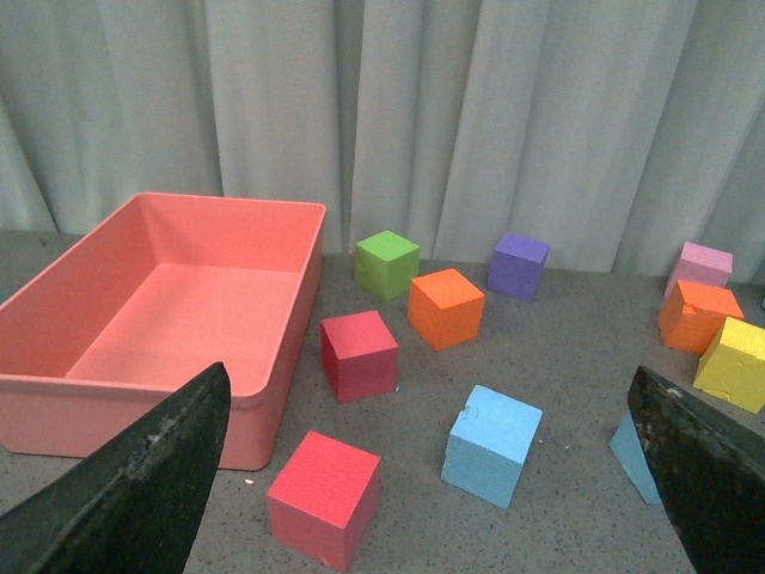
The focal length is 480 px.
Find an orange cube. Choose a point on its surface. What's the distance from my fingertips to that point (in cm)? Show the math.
Where the fingertips would meet: at (429, 380), depth ≈ 10.2 cm
Orange cube: at (695, 311), depth ≈ 53.2 cm
Ahead = object depth − fingertip depth = 53.2 − 10.2 = 43.0 cm
Right of the fingertips ≈ 34.2 cm
Down from the fingertips ≈ 0.1 cm
Total distance = √(ahead² + right² + down²) = √(43.0² + 34.2² + 0.1²) = 54.9 cm
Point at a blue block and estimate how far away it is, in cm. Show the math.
Position in the image: (495, 427)
Edge pixels: (471, 492), (506, 395)
Size in pixels = √((506 − 471)² + (492 − 395)²) = 103 px
True size ≈ 8.3 cm
Distance from the camera = focal length × true size / size in pixels = 480 × 8.3 / 103 = 38.7 cm
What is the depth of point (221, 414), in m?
0.094
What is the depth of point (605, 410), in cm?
47.4
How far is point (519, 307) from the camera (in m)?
0.621
